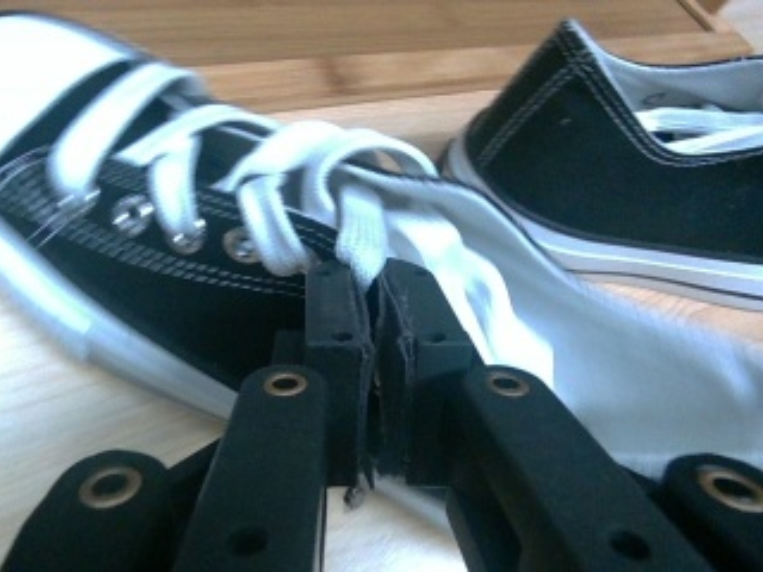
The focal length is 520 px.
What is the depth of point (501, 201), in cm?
18.3
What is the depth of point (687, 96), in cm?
19.3
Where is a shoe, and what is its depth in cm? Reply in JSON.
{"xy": [649, 163], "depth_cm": 16.7}
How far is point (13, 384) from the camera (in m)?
0.145
